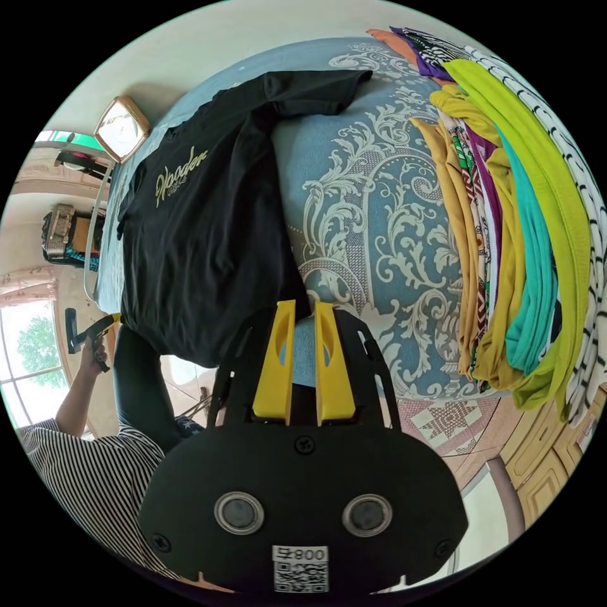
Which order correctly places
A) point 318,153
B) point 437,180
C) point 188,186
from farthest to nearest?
point 188,186
point 318,153
point 437,180

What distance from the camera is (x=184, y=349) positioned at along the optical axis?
12.06 inches

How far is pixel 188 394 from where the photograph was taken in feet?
3.982

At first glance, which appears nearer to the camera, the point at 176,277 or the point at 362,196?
the point at 362,196

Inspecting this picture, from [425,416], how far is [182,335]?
1.062 metres

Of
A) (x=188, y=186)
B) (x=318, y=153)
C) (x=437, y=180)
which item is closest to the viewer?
(x=437, y=180)

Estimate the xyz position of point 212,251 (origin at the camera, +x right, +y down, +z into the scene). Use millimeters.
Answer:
(-150, -90, 253)

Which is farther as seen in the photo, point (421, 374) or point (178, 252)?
point (178, 252)

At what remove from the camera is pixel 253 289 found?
234 millimetres

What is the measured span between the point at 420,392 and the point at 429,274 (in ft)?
0.468

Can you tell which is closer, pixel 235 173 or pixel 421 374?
pixel 421 374

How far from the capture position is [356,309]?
19.5 centimetres

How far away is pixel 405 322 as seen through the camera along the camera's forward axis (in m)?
0.179

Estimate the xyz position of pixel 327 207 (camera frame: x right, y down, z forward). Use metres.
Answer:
(0.027, -0.125, 0.200)

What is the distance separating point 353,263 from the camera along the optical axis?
195mm

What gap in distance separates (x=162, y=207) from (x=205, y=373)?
1.132 meters

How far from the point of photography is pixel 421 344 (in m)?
0.174

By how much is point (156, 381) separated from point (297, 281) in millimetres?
531

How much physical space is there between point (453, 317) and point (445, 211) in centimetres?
12.7

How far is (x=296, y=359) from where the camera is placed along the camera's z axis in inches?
8.74

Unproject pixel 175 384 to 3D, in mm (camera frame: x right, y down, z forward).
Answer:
(-1200, 701, 1276)

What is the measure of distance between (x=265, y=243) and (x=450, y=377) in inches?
11.50

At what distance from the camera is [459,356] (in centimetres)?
15.9
